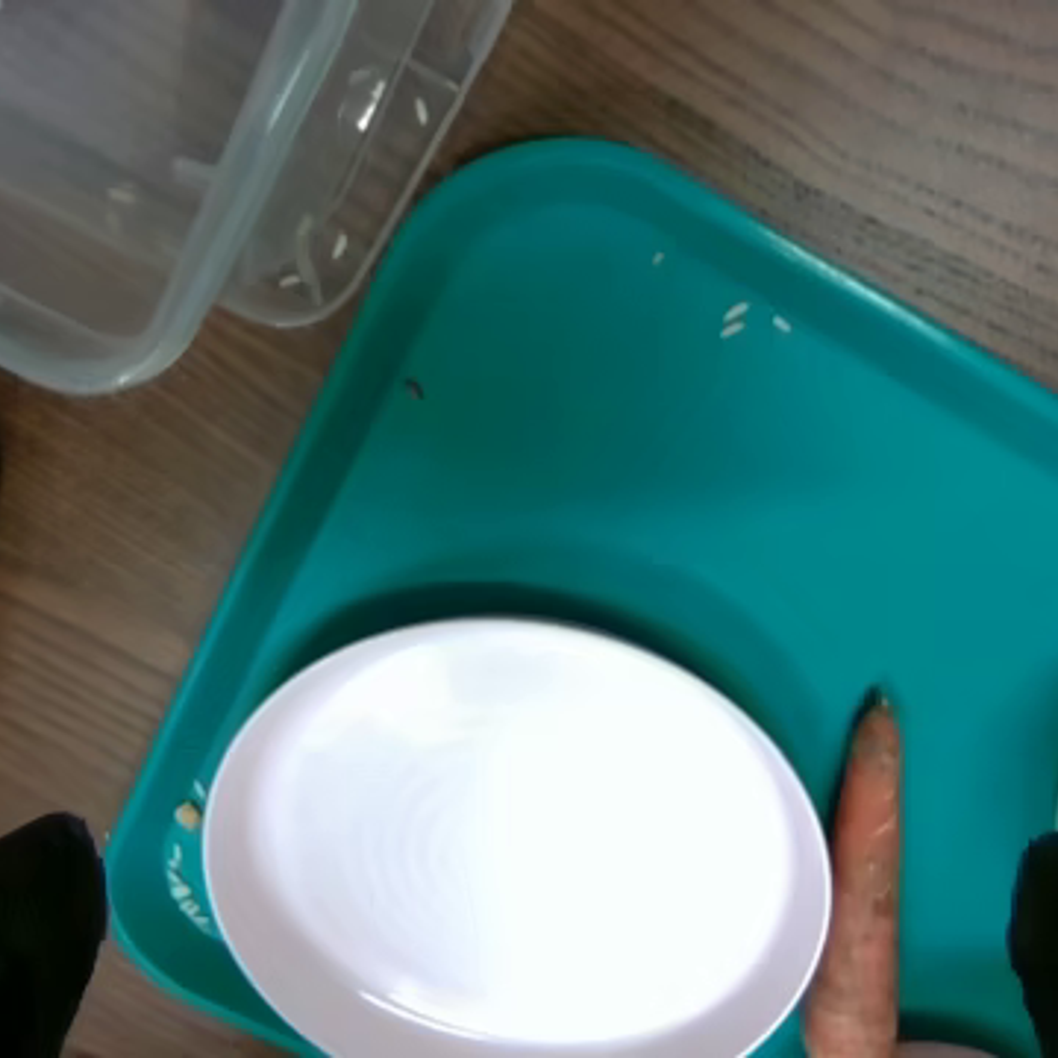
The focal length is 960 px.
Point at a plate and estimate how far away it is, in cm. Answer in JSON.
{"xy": [515, 841], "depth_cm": 29.7}
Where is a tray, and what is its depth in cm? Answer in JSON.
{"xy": [797, 498], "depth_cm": 25.4}
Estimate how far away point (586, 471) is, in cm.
25.6
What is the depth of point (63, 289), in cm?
25.1
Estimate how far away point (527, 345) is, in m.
0.245
